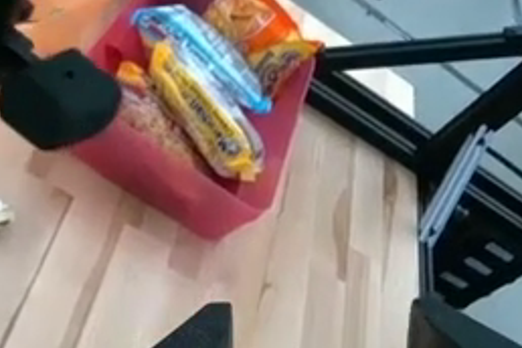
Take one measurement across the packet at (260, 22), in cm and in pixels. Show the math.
Physical span ≈ 5.4 cm
Edge pixels: (236, 45), (279, 5)
Span in pixels = √((279 - 236)² + (45 - 5)²) = 59 px
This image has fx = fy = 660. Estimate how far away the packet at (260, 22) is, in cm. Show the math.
Distance from the camera = focal length × physical span / span in pixels = 660 × 5.4 / 59 = 60.4 cm
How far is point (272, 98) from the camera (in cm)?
63.1
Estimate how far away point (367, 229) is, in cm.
70.3
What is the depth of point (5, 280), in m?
0.442
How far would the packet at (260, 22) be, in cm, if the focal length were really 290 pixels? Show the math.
Distance from the camera = focal length × physical span / span in pixels = 290 × 5.4 / 59 = 26.5 cm
